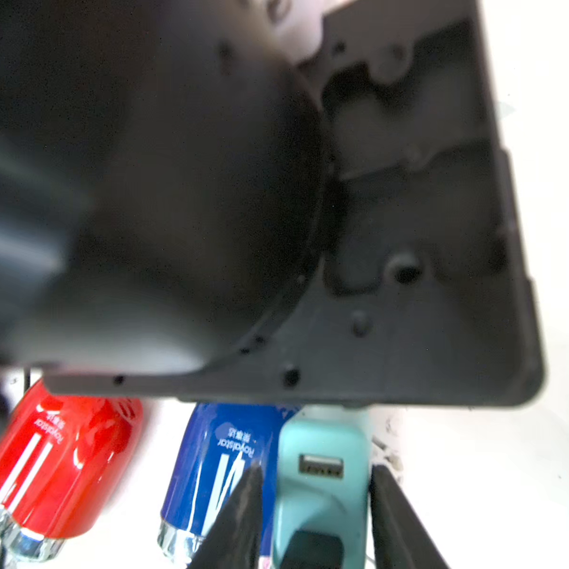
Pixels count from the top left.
**If a card slides sideways across the lens and the red shaver at (x=56, y=463) is still visible after the blue electric shaver at (x=220, y=458) is hidden, which side did the card come from, left or right?**
right

**Going to the red shaver at (x=56, y=463) and then back again, does the gripper move leftward first, in the camera's view?**
yes

